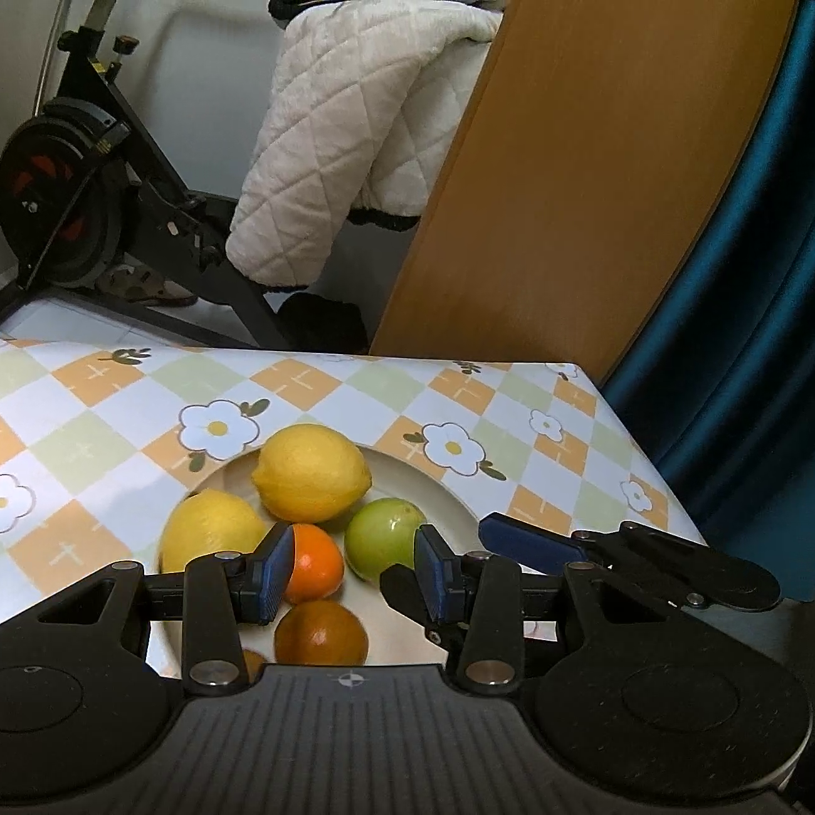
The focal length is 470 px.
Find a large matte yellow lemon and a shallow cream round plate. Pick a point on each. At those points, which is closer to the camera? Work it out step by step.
Large matte yellow lemon: pixel (310, 471), depth ≈ 24.4 cm
Shallow cream round plate: pixel (426, 483), depth ≈ 30.0 cm
Comparison: 24.4 < 30.0
Closer: large matte yellow lemon
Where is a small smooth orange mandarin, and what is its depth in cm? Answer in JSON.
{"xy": [316, 562], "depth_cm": 22.5}
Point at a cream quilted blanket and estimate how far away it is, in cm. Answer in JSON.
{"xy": [363, 138], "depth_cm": 55.0}
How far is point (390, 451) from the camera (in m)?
0.35
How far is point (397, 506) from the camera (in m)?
0.25
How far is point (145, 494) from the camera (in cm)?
26.3
